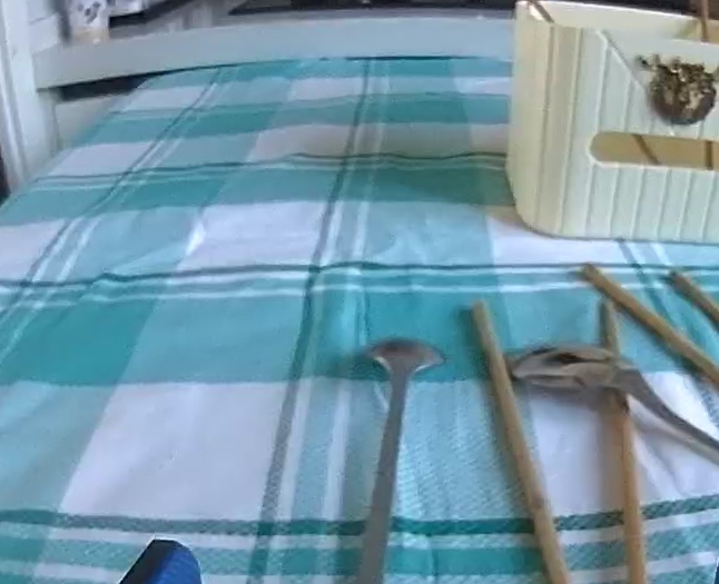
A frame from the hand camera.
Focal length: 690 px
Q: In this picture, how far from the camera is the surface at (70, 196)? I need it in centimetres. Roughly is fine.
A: Depth: 49 centimetres.
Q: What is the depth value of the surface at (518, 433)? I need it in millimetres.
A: 245 millimetres, roughly.
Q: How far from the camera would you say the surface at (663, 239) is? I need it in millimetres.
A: Close to 381 millimetres.
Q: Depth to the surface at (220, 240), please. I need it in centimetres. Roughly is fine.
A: It's 40 centimetres away.
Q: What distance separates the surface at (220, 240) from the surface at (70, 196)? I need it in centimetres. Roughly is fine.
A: Just about 17 centimetres.
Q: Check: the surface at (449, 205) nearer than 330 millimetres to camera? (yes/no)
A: No.
